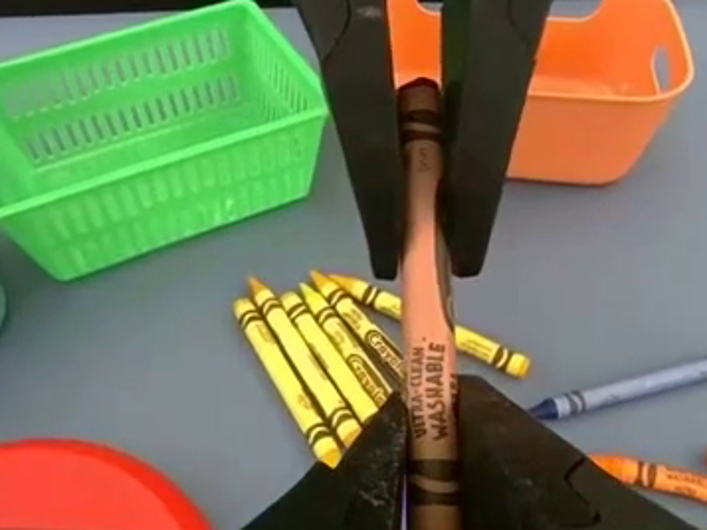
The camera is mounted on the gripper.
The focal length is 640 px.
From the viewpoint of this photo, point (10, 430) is 24.0 centimeters away.
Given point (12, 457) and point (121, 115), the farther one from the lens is point (121, 115).
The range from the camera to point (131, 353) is 26.3 centimeters.
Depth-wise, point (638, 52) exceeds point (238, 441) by 10.4 centimeters.
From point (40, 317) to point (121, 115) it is 12.5 centimeters.
